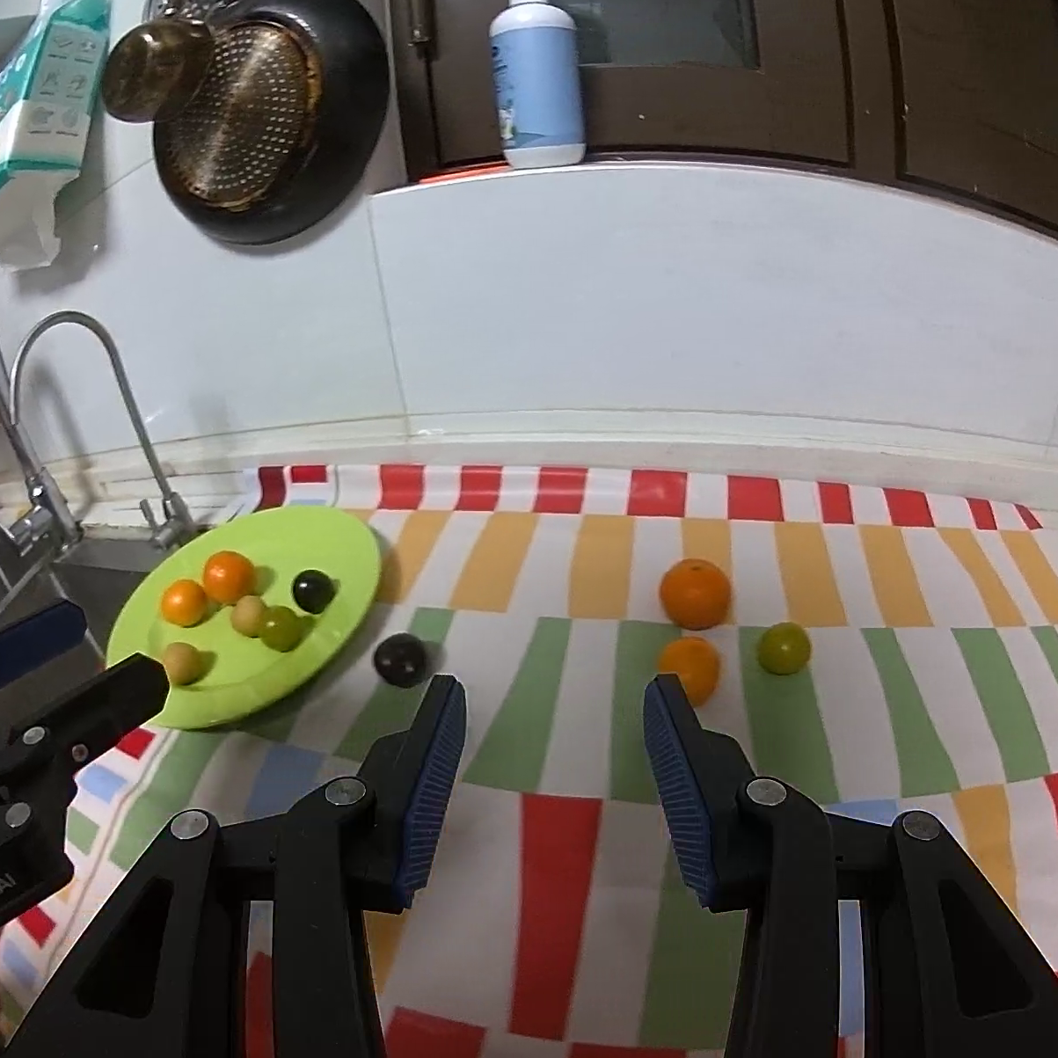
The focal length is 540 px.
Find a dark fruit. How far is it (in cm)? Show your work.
Position in the image: (402, 659)
Opposite edges: (401, 633), (401, 687)
Apparent span = 687 - 633 = 54 px
Physical span ≈ 2.9 cm
Depth = focal length · physical span / apparent span = 540 · 2.9 / 54 = 29.0 cm
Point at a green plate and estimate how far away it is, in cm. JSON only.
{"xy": [289, 539], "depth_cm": 39.1}
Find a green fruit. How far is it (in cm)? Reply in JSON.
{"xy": [783, 651], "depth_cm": 26.1}
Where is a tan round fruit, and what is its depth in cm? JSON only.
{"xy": [245, 619], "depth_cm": 30.1}
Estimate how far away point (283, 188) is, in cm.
29.0
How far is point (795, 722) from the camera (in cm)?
24.5
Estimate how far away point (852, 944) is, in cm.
14.8
